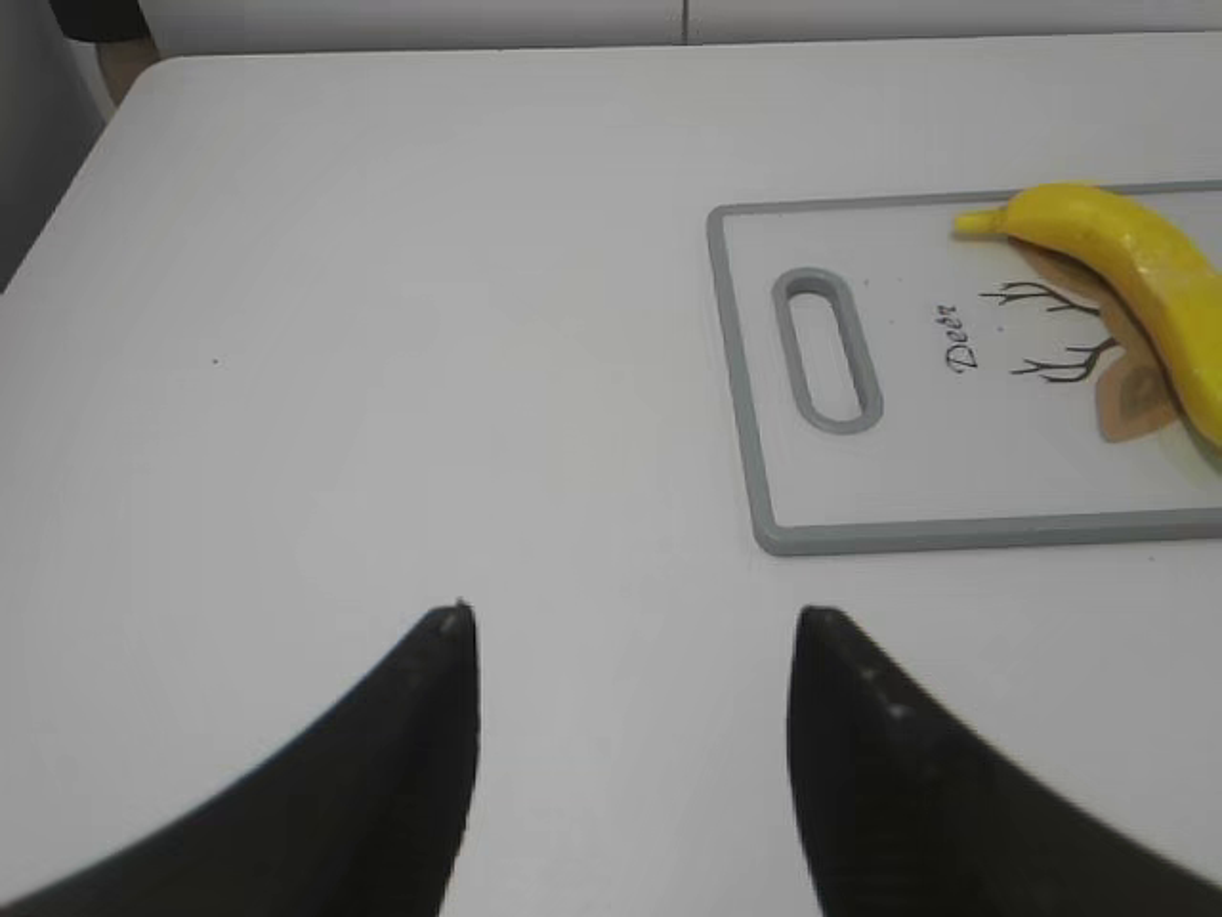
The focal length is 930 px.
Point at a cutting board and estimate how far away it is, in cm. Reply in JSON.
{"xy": [940, 390], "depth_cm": 44.0}
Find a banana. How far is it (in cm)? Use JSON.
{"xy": [1169, 285], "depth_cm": 43.5}
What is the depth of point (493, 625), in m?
0.377
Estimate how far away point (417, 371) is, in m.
0.467
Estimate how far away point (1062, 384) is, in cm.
43.9
